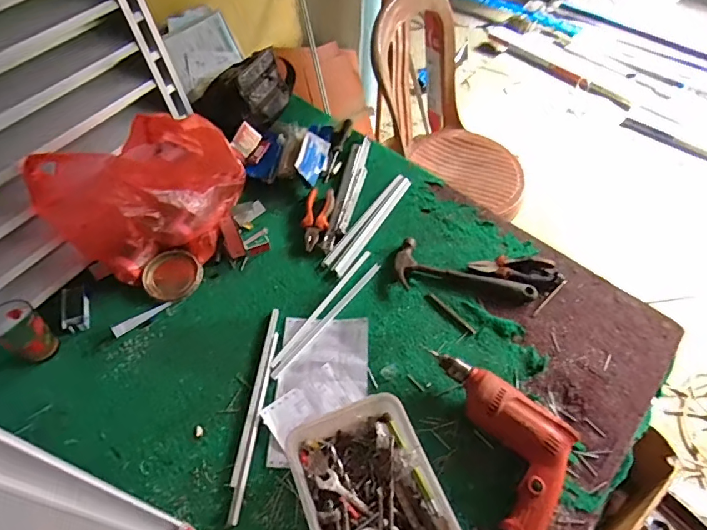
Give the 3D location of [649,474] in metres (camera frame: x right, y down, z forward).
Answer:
(0.681, 0.482, 1.082)

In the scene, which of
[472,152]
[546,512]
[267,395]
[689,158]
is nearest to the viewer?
[546,512]

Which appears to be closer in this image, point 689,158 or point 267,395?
point 267,395

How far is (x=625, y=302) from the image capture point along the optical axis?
84.2 cm

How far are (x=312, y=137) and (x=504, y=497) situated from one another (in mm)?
747

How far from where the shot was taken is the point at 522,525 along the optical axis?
1.964ft

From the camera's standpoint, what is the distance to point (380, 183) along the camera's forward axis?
3.235 ft

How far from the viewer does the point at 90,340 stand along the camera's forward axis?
75.7 cm

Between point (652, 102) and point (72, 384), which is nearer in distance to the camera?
point (72, 384)

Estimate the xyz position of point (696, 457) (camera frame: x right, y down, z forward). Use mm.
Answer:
(951, 534, 1306)

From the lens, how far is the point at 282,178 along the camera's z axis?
3.189 ft

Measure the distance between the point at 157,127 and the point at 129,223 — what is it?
0.634ft

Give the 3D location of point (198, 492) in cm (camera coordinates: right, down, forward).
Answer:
(-20.8, 30.5, 63.3)

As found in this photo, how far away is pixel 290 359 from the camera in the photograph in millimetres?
748

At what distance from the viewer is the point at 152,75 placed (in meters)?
0.815

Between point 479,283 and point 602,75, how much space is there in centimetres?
203.5

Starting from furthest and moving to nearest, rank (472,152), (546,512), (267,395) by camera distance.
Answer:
1. (472,152)
2. (267,395)
3. (546,512)

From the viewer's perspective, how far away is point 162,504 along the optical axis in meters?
0.622

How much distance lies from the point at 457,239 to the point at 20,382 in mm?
764

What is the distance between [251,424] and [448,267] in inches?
16.85

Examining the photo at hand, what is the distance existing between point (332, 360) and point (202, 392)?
201 mm

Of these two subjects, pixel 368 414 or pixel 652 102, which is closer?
pixel 368 414

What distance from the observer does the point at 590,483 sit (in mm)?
651
